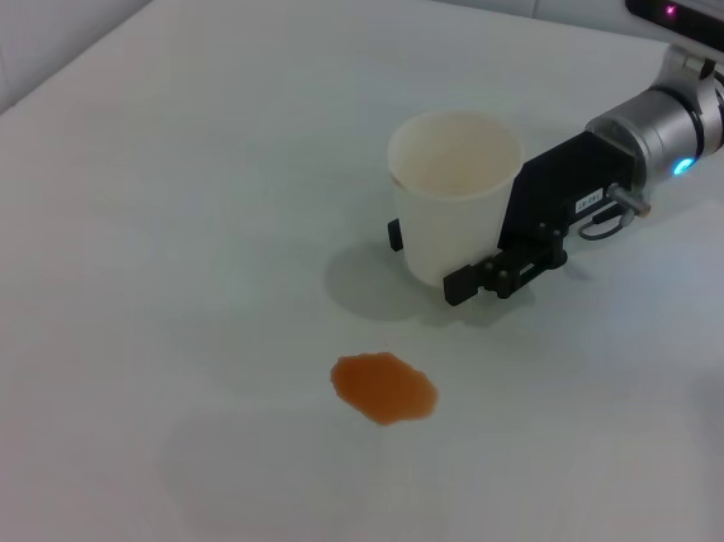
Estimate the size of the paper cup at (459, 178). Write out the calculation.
Actual span ~ 8.3 cm
Edge pixels: (448, 111), (473, 262)
Span in pixels = sqrt((473 - 448)**2 + (262 - 111)**2) = 153 px
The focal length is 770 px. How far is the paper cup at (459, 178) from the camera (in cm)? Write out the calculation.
Depth = focal length * actual span / span in pixels = 770 * 8.3 / 153 = 41.8 cm
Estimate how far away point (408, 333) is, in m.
0.446
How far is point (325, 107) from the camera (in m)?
0.649
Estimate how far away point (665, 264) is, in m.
0.527
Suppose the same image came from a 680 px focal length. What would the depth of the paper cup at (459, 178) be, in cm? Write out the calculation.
Depth = focal length * actual span / span in pixels = 680 * 8.3 / 153 = 36.9 cm
